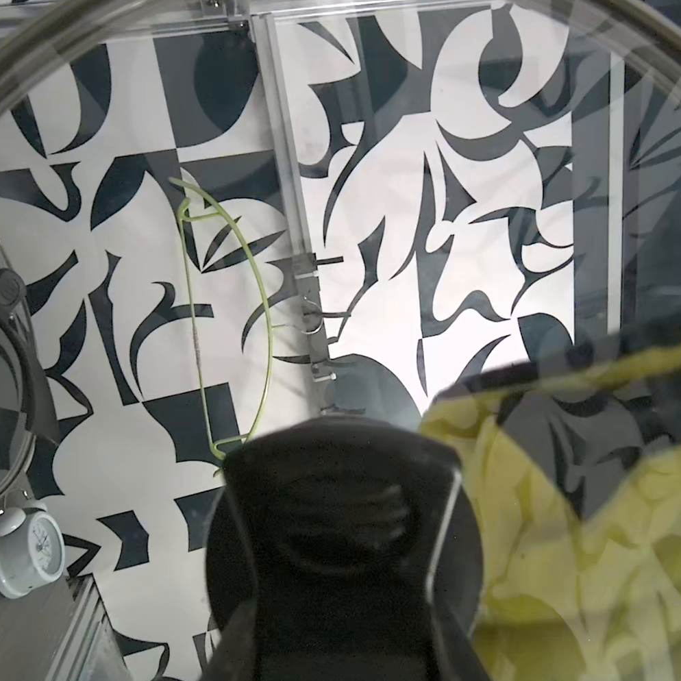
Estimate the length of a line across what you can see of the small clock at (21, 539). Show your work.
Real size ≈ 9.3 cm
Edges: (12, 507), (35, 588)
Size in pixels = √((35 − 12)² + (588 − 507)²) = 84 px
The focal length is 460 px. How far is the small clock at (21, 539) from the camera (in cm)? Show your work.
Distance = focal length × real size ÷ size in pixels = 460 × 9.3 ÷ 84 = 50.9 cm
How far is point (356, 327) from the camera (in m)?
0.765
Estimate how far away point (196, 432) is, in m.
0.733
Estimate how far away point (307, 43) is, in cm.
65.8
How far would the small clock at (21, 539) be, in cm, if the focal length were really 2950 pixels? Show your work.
Distance = focal length × real size ÷ size in pixels = 2950 × 9.3 ÷ 84 = 326.6 cm
